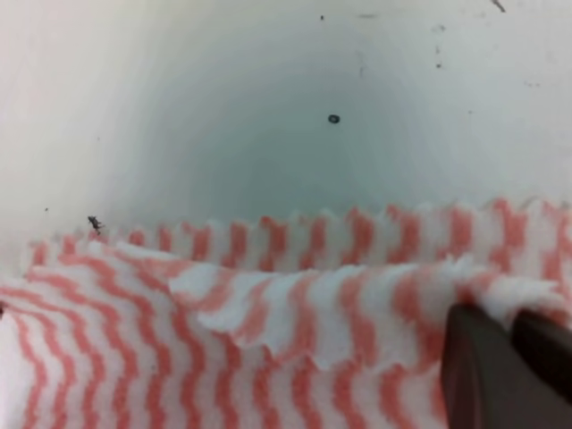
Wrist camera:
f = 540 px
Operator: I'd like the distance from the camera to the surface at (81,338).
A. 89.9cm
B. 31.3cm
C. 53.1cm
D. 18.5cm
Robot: D.
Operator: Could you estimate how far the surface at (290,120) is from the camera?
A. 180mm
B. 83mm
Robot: A.
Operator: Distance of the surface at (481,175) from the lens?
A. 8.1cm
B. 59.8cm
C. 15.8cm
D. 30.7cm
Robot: C.
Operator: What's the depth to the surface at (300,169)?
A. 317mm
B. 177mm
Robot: B.
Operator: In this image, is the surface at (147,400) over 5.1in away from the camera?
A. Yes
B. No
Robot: A.
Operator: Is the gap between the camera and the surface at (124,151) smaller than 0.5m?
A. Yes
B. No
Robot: A.
